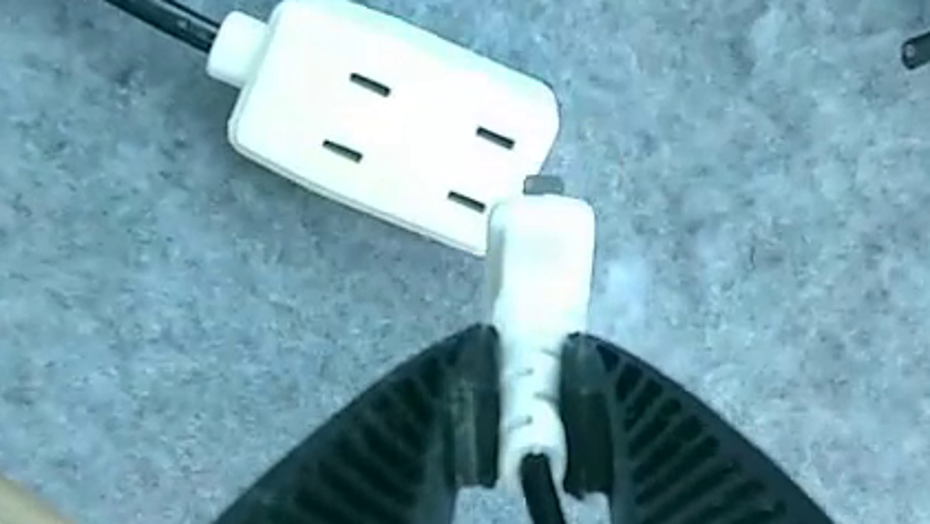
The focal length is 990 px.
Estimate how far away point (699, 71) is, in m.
0.18
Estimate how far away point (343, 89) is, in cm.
16.5
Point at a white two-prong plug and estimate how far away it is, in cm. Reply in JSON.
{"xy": [537, 268], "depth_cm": 13.4}
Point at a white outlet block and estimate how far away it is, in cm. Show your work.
Pixel: (392, 120)
Opposite edges: (337, 200), (412, 27)
Size in the image = √((412 - 337)² + (200 - 27)²) = 189 px
True size ≈ 3.2 cm
Depth = focal length · true size / size in the image = 990 · 3.2 / 189 = 16.8 cm
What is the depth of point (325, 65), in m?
0.16
